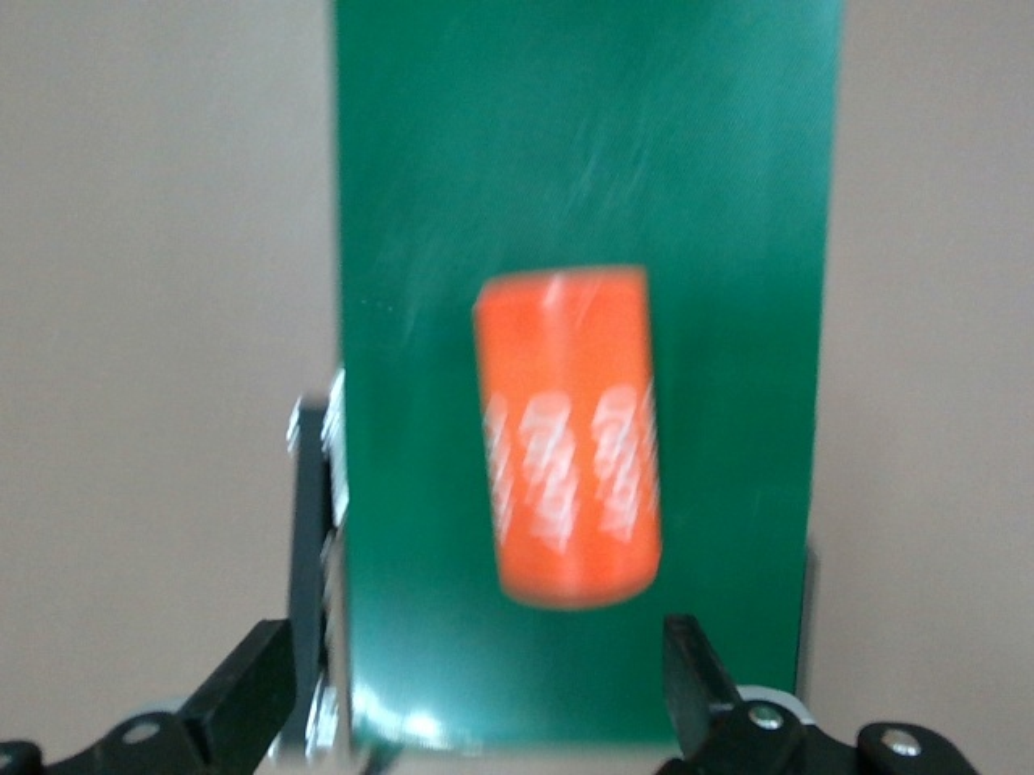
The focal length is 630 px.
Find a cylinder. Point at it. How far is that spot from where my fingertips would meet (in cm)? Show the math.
Where the fingertips would meet: pixel (482, 631), depth ≈ 16.4 cm
Cylinder: pixel (569, 433), depth ≈ 16.8 cm
Ahead = object depth − fingertip depth = 16.8 − 16.4 = 0.4 cm
Right of the fingertips ≈ 2.3 cm
Down from the fingertips ≈ -5.2 cm
Distance = √(ahead² + right² + down²) = √(0.4² + 2.3² + (-5.2)²) = 5.7 cm
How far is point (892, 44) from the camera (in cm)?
24.5
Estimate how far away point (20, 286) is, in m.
0.259
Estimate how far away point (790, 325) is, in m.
0.187
